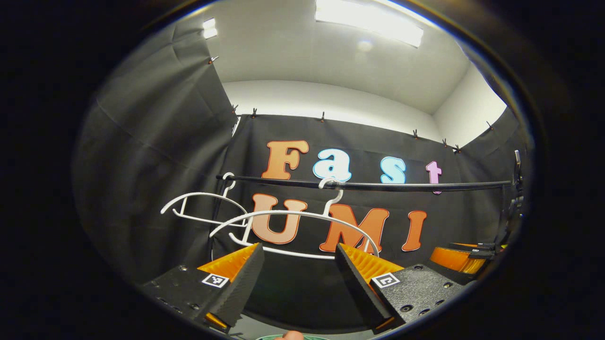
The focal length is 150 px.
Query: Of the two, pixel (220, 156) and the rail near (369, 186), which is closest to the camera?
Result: the rail near (369, 186)
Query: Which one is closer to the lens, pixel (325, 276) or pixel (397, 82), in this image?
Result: Pixel (325, 276), it seems.
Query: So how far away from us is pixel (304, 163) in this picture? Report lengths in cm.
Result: I'd estimate 85.6 cm.
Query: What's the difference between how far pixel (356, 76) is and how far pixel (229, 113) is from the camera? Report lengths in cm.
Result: Approximately 73.7 cm.
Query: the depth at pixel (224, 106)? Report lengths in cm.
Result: About 78.7 cm from the camera.
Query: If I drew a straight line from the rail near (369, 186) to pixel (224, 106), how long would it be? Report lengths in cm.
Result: Roughly 95.3 cm in a straight line.
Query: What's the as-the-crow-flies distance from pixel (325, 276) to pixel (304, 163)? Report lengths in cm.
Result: About 75.0 cm.
